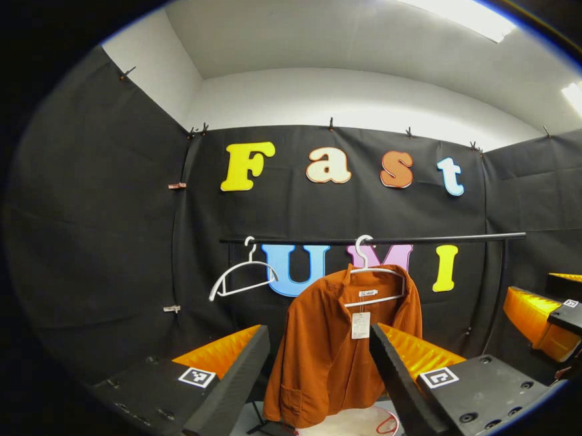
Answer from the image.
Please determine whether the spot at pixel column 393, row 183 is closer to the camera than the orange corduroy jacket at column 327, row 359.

no

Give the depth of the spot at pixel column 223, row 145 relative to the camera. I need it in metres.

1.201 m

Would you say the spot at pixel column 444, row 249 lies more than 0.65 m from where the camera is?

yes

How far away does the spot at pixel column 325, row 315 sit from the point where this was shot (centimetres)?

44.8 cm

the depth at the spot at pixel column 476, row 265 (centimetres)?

89.2 cm

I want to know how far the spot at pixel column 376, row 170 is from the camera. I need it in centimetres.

109.5 cm

